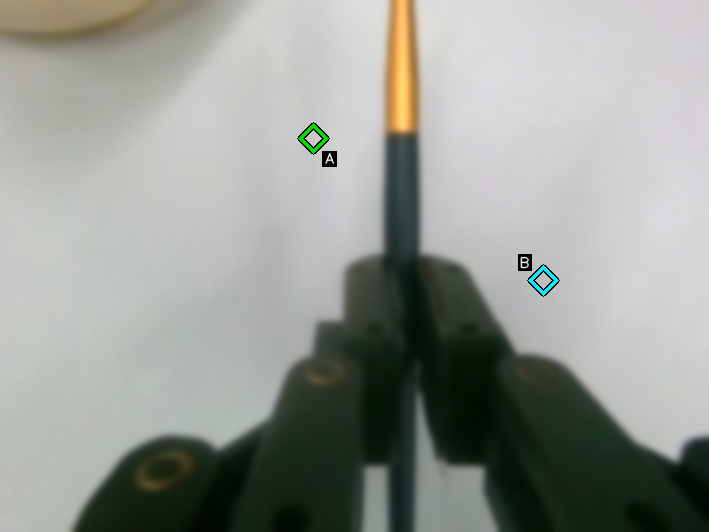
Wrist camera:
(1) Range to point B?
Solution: 14.9 centimeters.
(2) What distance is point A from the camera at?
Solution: 14.7 centimeters.
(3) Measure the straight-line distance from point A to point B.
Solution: 8.4 centimeters.
